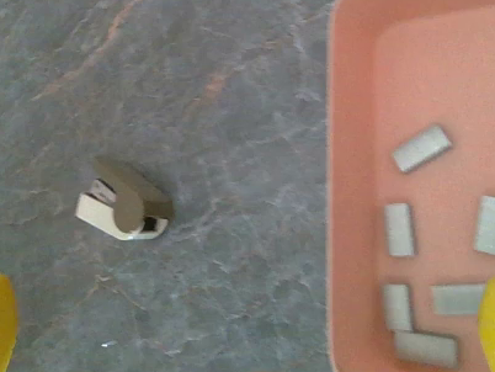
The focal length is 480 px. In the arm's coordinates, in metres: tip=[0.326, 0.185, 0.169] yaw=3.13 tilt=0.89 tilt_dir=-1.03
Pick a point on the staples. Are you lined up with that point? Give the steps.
Staples: at (494, 226)
Where the gripper would land if it went straight down: (429, 272)
Error right in the picture ~ 0.030 m
Error up in the picture ~ 0.019 m
Picture right, in the arm's axes = (cos(yaw), sin(yaw)) = (cos(3.13), sin(3.13)) = (-1.000, 0.012)
Picture up, in the arm's axes = (-sin(yaw), cos(yaw)) = (-0.012, -1.000)
Move = error right * picture right + error up * picture up = 0.030 * (-1.000, 0.012) + 0.019 * (-0.012, -1.000) = (-0.030, -0.019) m
Target = tip + move = (0.326, 0.185) + (-0.030, -0.019) = (0.296, 0.166) m
Distance to move = sqrt((-0.030)**2 + (-0.019)**2) = 0.036 m
Lined up (within 0.02 m)? 0.036 >= 0.02, so no
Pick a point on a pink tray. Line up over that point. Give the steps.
Pink tray: at (346, 196)
Where the gripper would land if it went straight down: (429, 272)
Error right in the picture ~ -0.024 m
Error up in the picture ~ 0.033 m
Picture right, in the arm's axes = (cos(yaw), sin(yaw)) = (cos(3.13), sin(3.13)) = (-1.000, 0.012)
Picture up, in the arm's axes = (-sin(yaw), cos(yaw)) = (-0.012, -1.000)
Move = error right * picture right + error up * picture up = -0.024 * (-1.000, 0.012) + 0.033 * (-0.012, -1.000) = (0.024, -0.033) m
Target = tip + move = (0.326, 0.185) + (0.024, -0.033) = (0.350, 0.152) m
Distance to move = sqrt(0.024**2 + (-0.033)**2) = 0.041 m
Lined up to begin with (within 0.02 m)? 0.041 >= 0.02, so no
